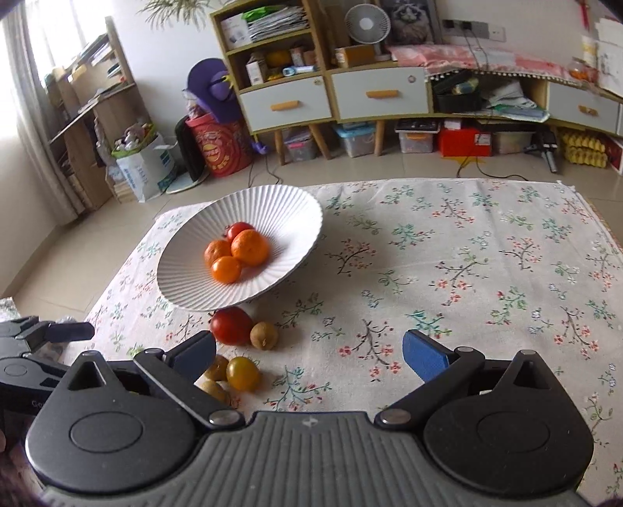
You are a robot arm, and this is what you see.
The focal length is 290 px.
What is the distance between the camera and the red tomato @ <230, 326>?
10 inches
